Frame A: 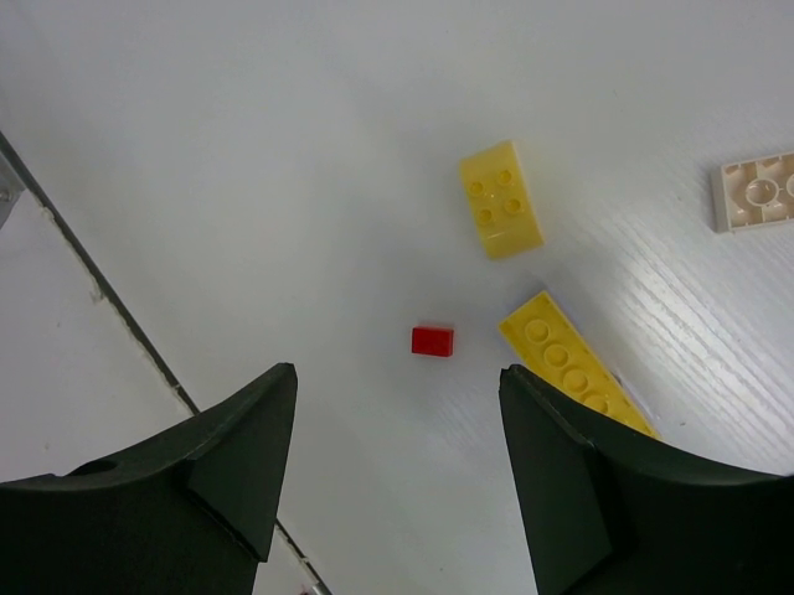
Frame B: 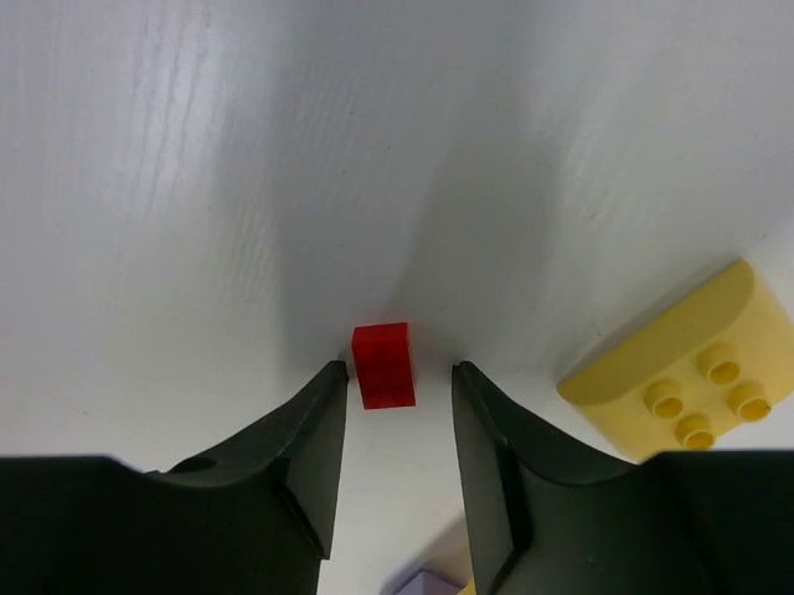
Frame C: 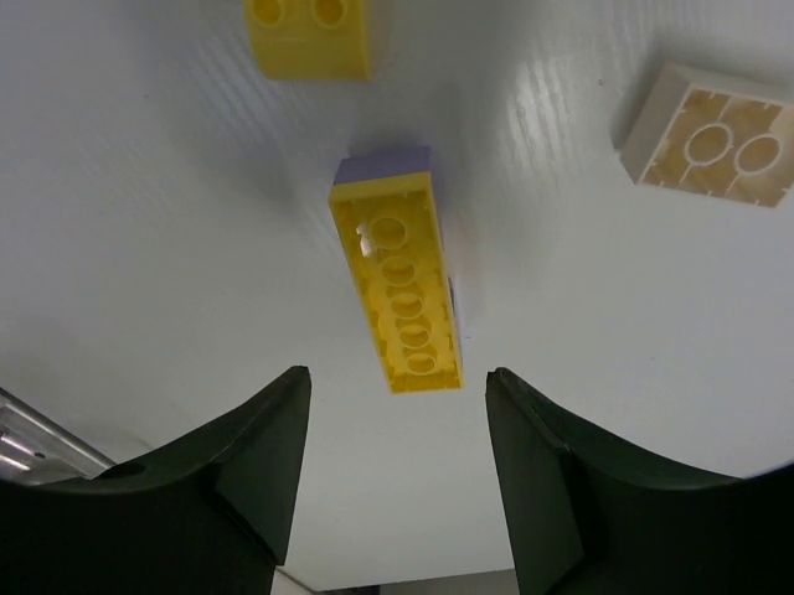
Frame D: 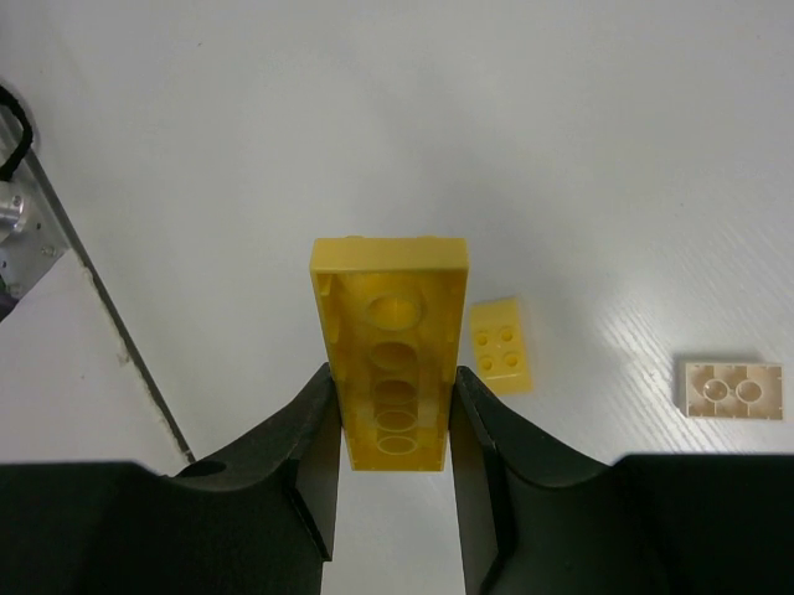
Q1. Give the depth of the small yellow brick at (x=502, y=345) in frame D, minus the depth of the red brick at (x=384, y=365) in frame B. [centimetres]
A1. 16.9 cm

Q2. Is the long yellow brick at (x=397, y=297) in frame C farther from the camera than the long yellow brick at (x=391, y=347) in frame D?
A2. Yes

